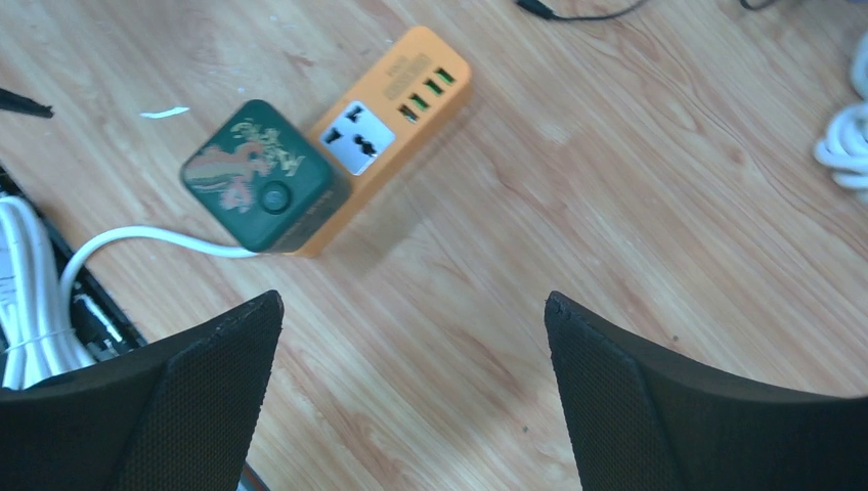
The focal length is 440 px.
From the camera's view, which way should the dark green cube-shaped plug not be slid if it is meant to get closer to the orange plastic power strip sideways: left or right? left
To get the orange plastic power strip sliding away from the dark green cube-shaped plug, which side of it do I hit, right or left, camera view? left
Scanning the photo from top to bottom, do you reach the dark green cube-shaped plug before the orange plastic power strip? no
